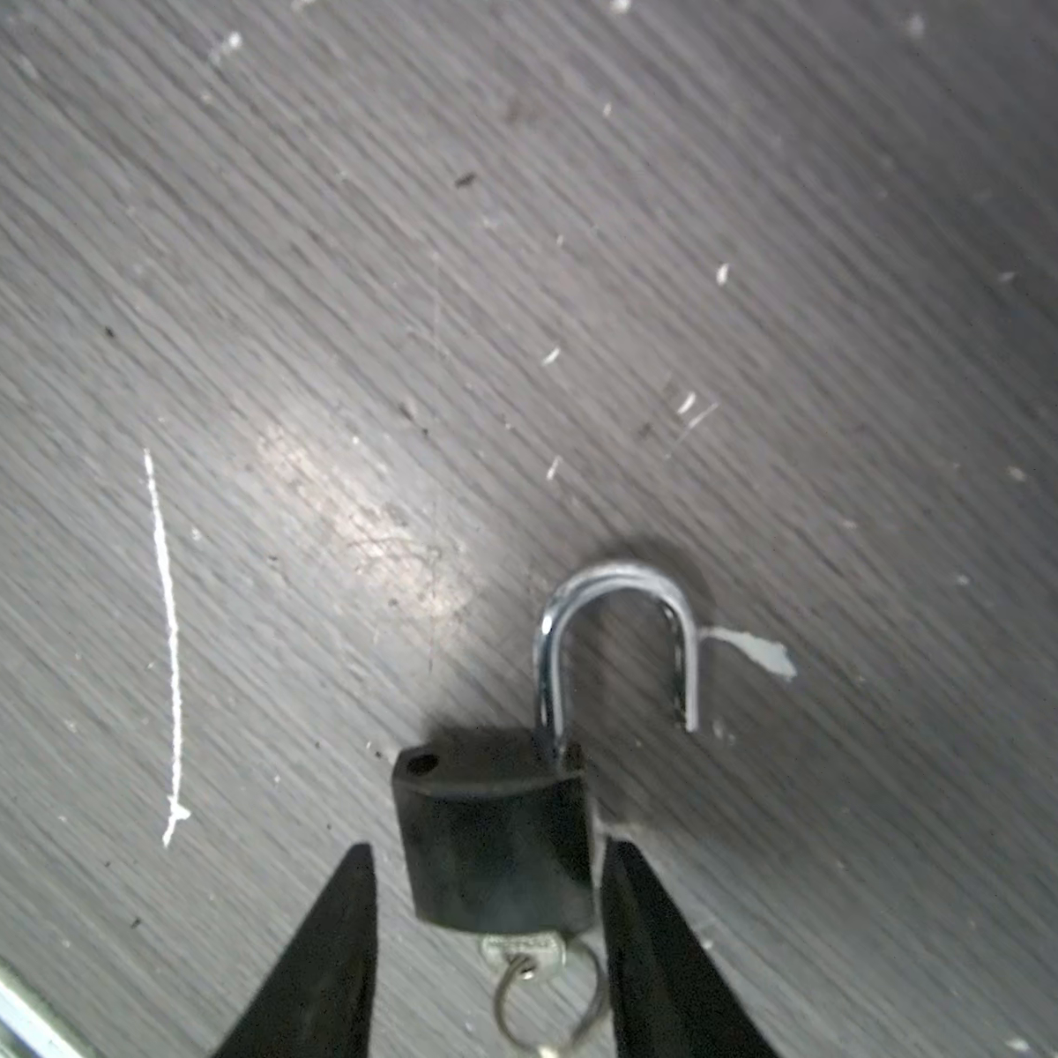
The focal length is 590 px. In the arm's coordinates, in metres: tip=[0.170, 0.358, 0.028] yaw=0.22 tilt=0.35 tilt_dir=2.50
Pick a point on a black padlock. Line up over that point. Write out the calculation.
Black padlock: pixel (493, 802)
Going straight down, the gripper lands at: (488, 871)
Error right in the picture ~ 0.000 m
Error up in the picture ~ 0.011 m
Picture right, in the arm's axes = (cos(yaw), sin(yaw)) = (cos(0.22), sin(0.22)) = (0.976, 0.218)
Picture up, in the arm's axes = (-sin(yaw), cos(yaw)) = (-0.218, 0.976)
Move = error right * picture right + error up * picture up = 0.000 * (0.976, 0.218) + 0.011 * (-0.218, 0.976) = (-0.002, 0.011) m
New position = tip + move = (0.170, 0.358) + (-0.002, 0.011) = (0.168, 0.369) m
Distance to move = sqrt((-0.002)**2 + 0.011**2) = 0.011 m
Lined up already (within 0.02 m)? 0.011 < 0.02, so yes
